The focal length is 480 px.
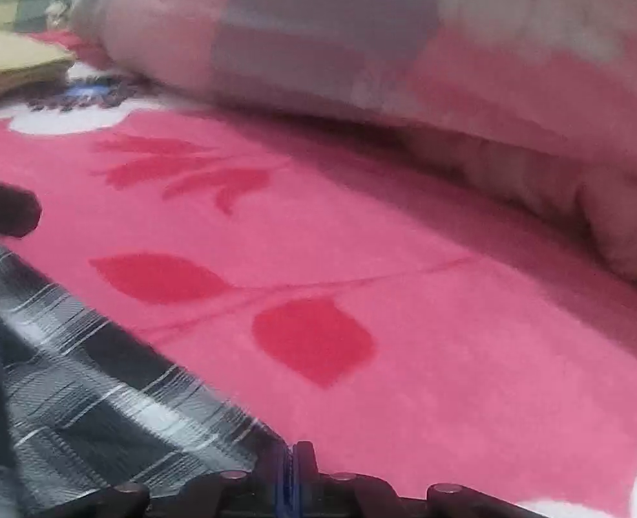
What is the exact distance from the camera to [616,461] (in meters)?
0.164

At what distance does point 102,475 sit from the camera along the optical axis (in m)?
0.114

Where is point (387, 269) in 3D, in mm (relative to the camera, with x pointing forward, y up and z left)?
(242, -5, -35)

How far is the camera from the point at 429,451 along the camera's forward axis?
15.7 centimetres

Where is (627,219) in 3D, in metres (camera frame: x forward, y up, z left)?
(0.272, 0.034, -0.203)

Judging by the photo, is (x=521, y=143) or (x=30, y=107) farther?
(x=30, y=107)

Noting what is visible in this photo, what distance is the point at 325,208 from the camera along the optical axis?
0.282 meters

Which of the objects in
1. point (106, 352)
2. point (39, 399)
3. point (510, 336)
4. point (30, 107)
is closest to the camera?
point (39, 399)

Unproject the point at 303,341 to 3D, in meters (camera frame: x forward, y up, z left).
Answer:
(0.191, -0.033, 0.006)

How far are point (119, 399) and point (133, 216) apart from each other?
132 mm

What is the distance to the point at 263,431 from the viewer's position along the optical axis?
0.477ft

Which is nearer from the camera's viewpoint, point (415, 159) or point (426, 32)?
point (426, 32)

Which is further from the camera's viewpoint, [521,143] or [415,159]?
[415,159]

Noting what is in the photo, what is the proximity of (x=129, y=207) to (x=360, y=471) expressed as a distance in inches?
7.38

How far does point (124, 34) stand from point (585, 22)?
1.277ft

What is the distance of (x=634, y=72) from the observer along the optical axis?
18.1 cm

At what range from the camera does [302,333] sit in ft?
0.636

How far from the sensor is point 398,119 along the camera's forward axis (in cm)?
31.2

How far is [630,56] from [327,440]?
0.216 metres

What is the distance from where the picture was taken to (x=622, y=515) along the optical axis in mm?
142

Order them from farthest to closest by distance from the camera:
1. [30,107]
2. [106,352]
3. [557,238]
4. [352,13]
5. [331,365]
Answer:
[30,107] → [557,238] → [352,13] → [331,365] → [106,352]

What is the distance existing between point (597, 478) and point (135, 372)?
181 mm

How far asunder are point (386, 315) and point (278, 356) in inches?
2.22
